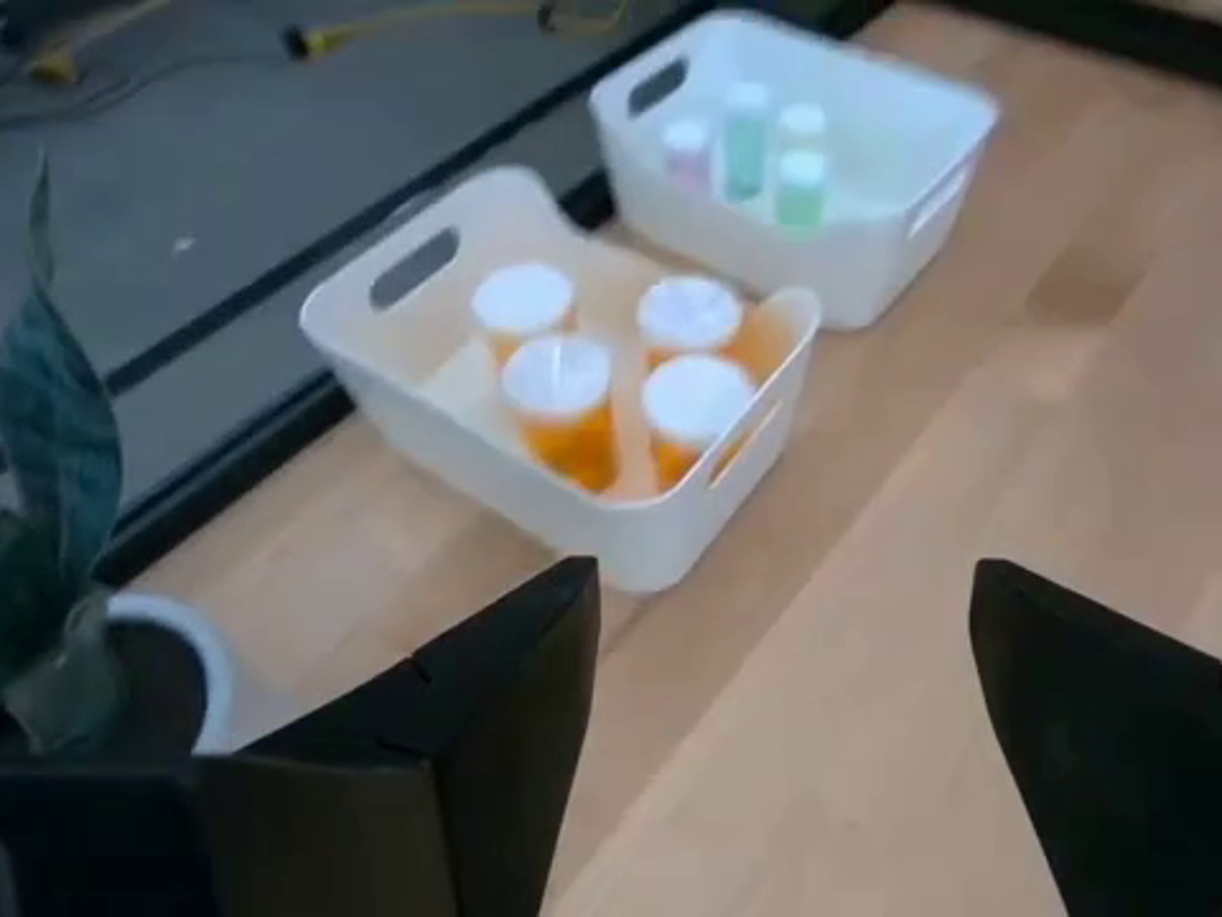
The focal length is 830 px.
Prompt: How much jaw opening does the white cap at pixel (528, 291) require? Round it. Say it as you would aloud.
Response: Two inches.

